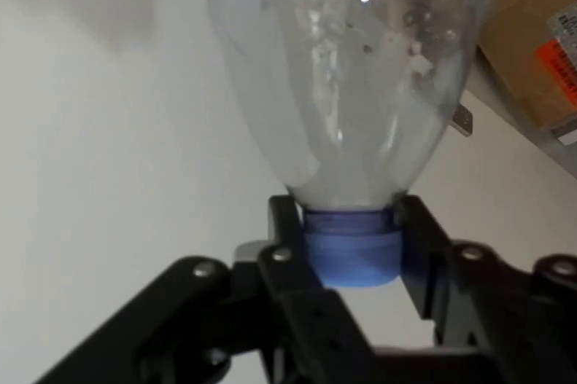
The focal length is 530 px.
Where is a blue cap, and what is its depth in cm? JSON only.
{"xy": [352, 237], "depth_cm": 15.3}
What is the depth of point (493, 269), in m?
0.12
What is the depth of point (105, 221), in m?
0.20
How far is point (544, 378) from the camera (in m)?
0.08
